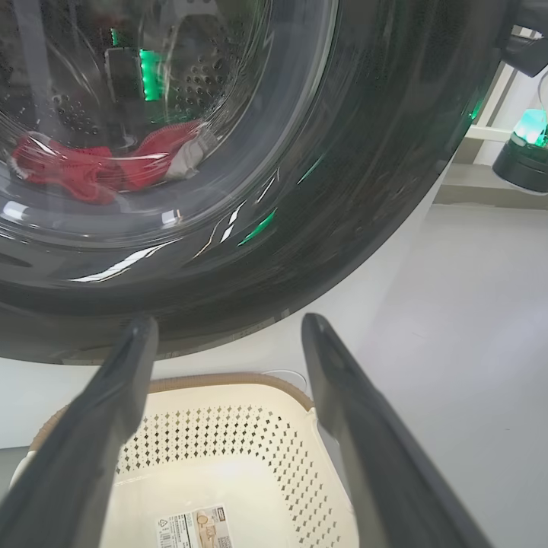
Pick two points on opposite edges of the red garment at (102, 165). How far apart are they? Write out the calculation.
Real size ≈ 13.2 cm
Edge pixels: (16, 171), (171, 161)
Size in pixels = √((171 − 16)² + (171 − 161)²) = 155 px
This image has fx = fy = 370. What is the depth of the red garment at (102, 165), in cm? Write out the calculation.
Distance = focal length × real size / size in pixels = 370 × 13.2 / 155 = 31.5 cm
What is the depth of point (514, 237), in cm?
117.5
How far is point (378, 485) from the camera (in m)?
0.06
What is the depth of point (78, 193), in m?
0.33
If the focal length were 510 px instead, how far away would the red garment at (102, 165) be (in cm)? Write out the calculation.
Distance = focal length × real size / size in pixels = 510 × 13.2 / 155 = 43.4 cm
